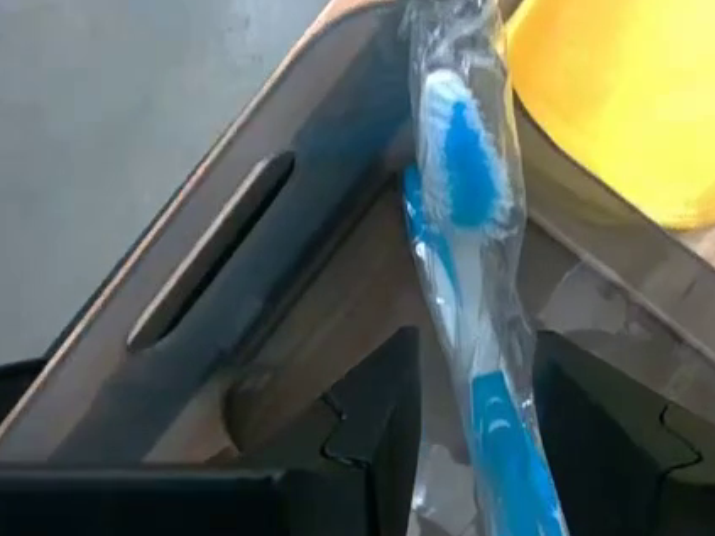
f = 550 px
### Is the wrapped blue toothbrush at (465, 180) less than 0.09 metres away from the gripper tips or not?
yes

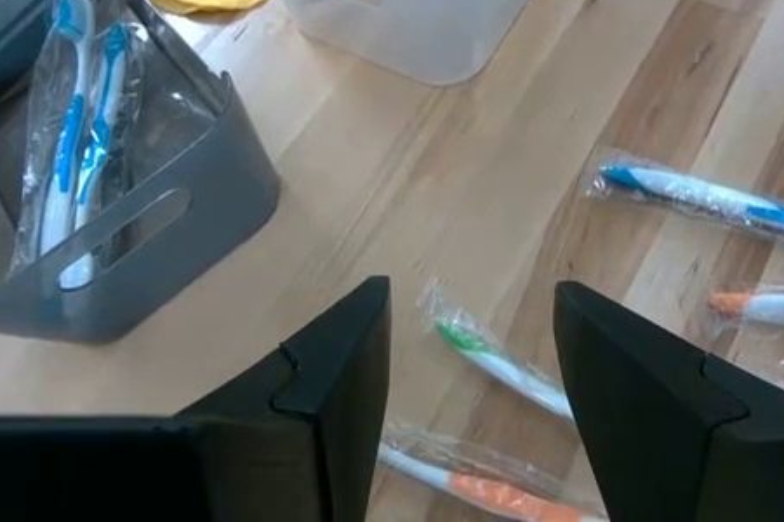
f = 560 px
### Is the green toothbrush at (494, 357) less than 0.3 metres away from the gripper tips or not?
yes

